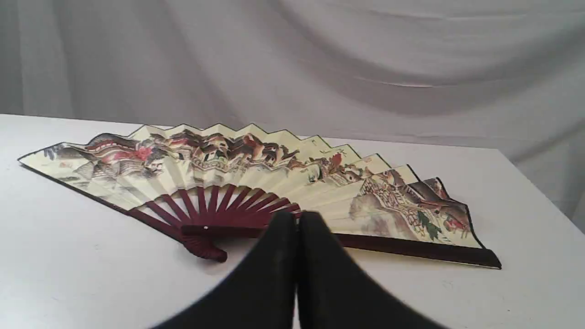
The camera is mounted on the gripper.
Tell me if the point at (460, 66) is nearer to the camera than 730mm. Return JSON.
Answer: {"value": false}
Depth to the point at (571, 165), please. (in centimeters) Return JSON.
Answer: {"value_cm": 114.1}
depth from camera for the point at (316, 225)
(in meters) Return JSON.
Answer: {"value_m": 0.104}
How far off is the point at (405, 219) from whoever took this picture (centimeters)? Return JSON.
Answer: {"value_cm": 47.1}
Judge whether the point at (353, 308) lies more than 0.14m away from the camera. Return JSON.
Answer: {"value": false}
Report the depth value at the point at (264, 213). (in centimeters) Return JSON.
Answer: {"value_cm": 46.2}
